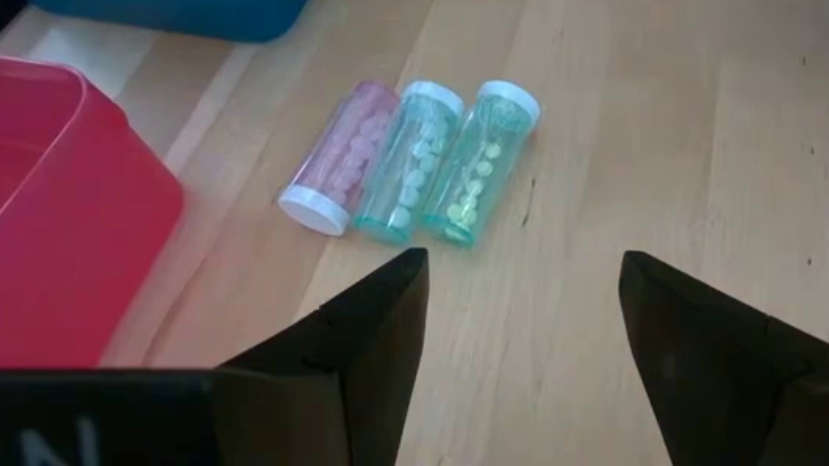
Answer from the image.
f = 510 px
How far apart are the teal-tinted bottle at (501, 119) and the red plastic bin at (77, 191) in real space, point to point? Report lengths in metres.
Just about 0.148m.
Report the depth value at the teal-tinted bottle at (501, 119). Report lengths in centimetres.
Maybe 20.1cm.
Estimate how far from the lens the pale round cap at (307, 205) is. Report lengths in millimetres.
188mm or so.
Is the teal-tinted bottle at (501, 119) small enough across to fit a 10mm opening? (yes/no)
No.
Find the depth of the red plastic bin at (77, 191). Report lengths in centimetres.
I'd estimate 16.5cm.
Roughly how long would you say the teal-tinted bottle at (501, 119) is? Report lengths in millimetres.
around 66mm
